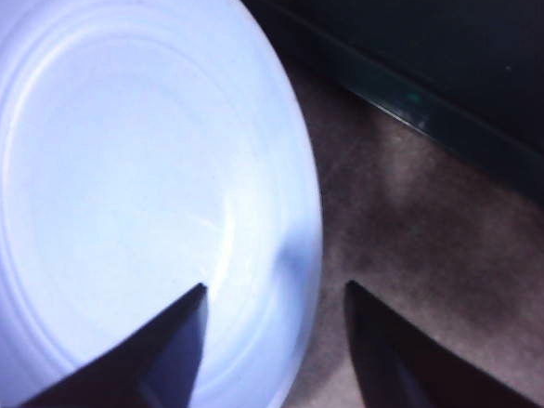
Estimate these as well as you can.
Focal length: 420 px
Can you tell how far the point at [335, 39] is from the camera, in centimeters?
12.7 centimeters

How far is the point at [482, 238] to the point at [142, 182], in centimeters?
11.8 centimeters

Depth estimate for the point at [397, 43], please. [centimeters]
12.0 centimeters

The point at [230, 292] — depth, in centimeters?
14.6 centimeters

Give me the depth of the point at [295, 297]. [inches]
4.9 inches

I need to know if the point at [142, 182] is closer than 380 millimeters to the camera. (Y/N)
Y

